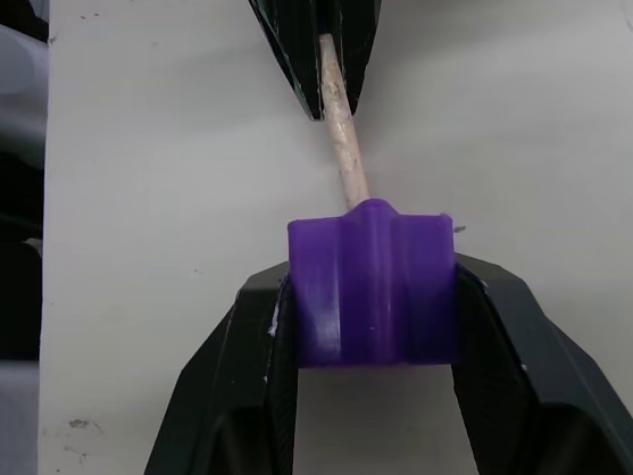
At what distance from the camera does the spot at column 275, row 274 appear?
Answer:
0.09 m
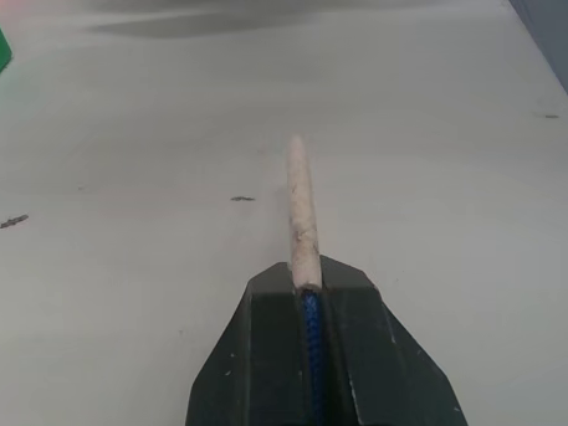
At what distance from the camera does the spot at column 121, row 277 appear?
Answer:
0.12 m
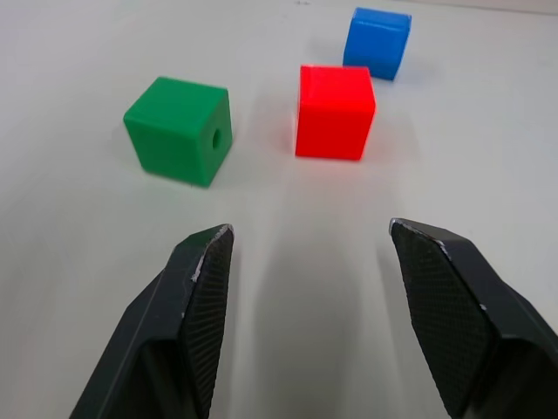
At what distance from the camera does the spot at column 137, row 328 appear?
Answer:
0.06 m
